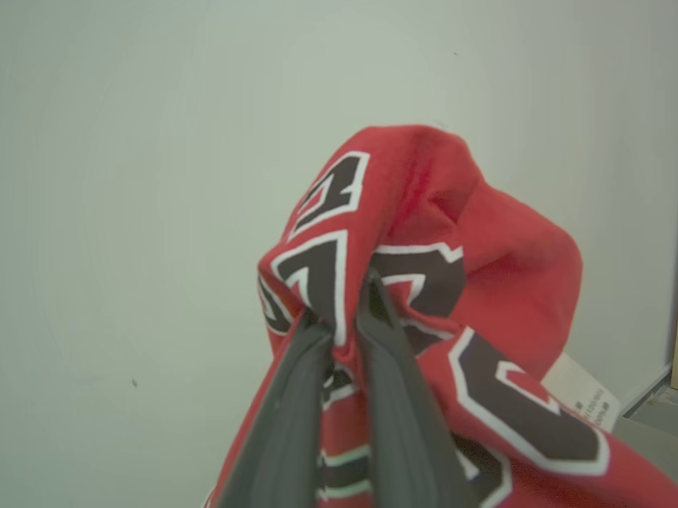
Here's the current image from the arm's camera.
<question>Quick one: depth of point (381, 96)?
a) 70.6 cm
b) 47.7 cm
c) 104.4 cm</question>
<answer>b</answer>
<question>Depth-wise, how much farther is point (399, 44) than point (178, 74)?
a) 11.7 cm
b) 6.4 cm</question>
<answer>a</answer>
<question>What's the depth to point (10, 446)?
a) 30.2 cm
b) 44.6 cm
c) 20.4 cm
d) 13.8 cm</question>
<answer>a</answer>
